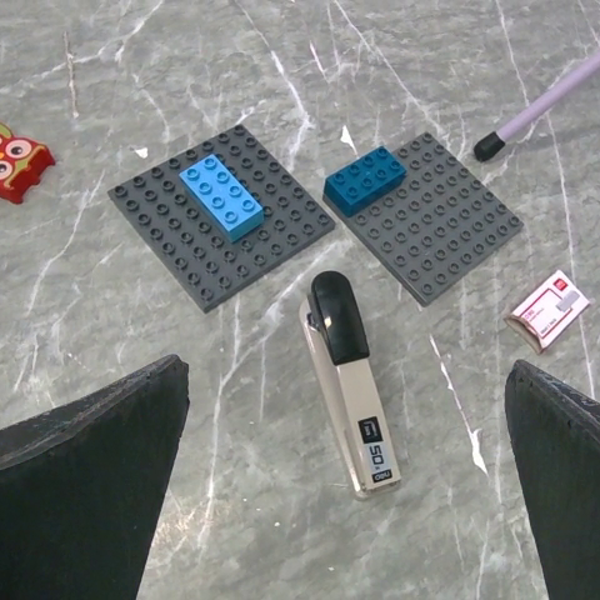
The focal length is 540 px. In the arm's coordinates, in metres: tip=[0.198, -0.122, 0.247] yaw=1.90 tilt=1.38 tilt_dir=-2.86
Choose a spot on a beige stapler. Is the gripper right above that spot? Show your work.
Beige stapler: pixel (335, 334)
Where the gripper would land: (285, 493)
Gap right in the picture: about 0.022 m
Gap up in the picture: about 0.091 m
Picture right, in the arm's axes = (cos(yaw), sin(yaw)) = (cos(1.90), sin(1.90)) = (-0.323, 0.946)
Picture up, in the arm's axes = (-sin(yaw), cos(yaw)) = (-0.946, -0.323)
Move = gap right * picture right + gap up * picture up = 0.022 * (-0.323, 0.946) + 0.091 * (-0.946, -0.323) = (-0.093, -0.009) m
Target = tip + move = (0.198, -0.122) + (-0.093, -0.009) = (0.105, -0.131) m
Length of the move = sqrt((-0.093)^2 + (-0.009)^2) = 0.093 m
Lined up (within 0.02 m)? 0.093 >= 0.02, so no
